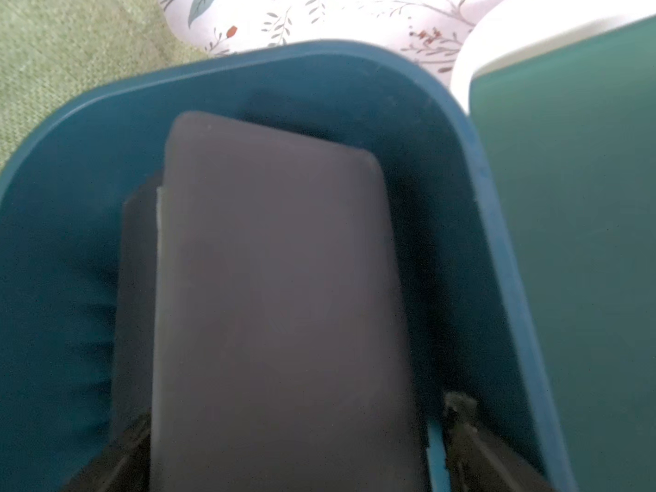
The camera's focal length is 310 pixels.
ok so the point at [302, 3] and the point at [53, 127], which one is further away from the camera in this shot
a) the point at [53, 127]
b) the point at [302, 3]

b

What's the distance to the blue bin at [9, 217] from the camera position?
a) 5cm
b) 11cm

b

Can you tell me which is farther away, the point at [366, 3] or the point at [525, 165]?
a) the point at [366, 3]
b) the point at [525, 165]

a

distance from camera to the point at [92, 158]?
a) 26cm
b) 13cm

b

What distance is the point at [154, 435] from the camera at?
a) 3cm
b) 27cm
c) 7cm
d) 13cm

c

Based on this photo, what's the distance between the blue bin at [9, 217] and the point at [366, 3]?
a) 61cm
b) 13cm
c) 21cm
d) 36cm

c

